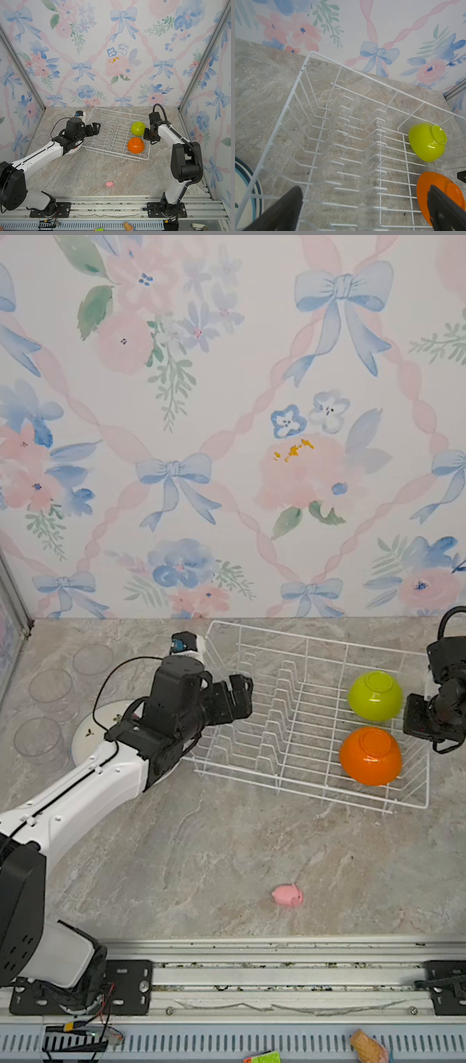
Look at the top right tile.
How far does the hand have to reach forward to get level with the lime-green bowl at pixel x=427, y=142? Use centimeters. About 21.7 cm.
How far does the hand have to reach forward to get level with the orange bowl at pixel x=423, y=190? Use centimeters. About 13.9 cm.
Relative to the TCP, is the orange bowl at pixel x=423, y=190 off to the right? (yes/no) Yes.
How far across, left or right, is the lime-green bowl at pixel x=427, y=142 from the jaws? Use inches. Right: 6.6 in.
